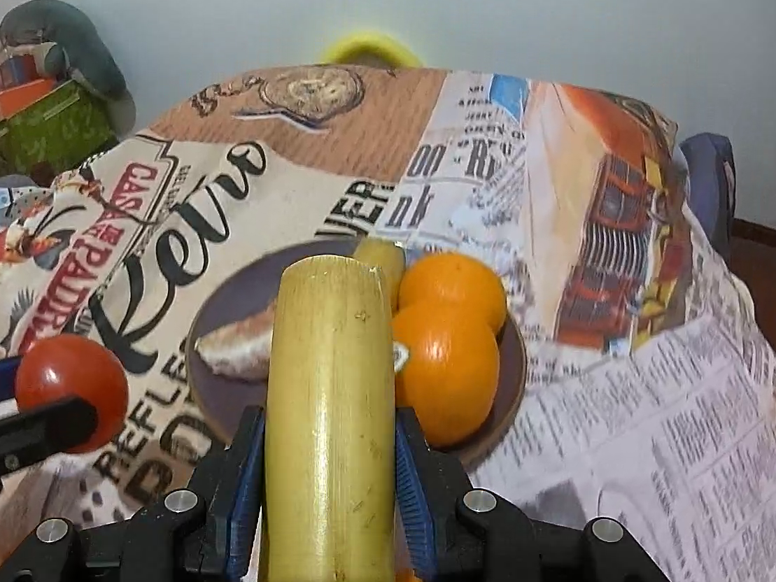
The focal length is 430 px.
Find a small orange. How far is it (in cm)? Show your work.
Location: (460, 279)
Opposite edges: (404, 274), (506, 301)
Size in the image = √((506 - 404)² + (301 - 274)²) = 106 px
Real size ≈ 6.0 cm
Depth = focal length · real size / size in the image = 430 · 6.0 / 106 = 24.3 cm
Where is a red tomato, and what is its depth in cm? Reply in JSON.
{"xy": [63, 364], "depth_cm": 13.5}
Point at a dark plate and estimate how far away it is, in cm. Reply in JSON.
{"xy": [222, 399], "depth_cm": 21.7}
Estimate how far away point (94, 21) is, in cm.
112.0
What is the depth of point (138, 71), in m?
1.258
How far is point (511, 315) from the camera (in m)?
0.249
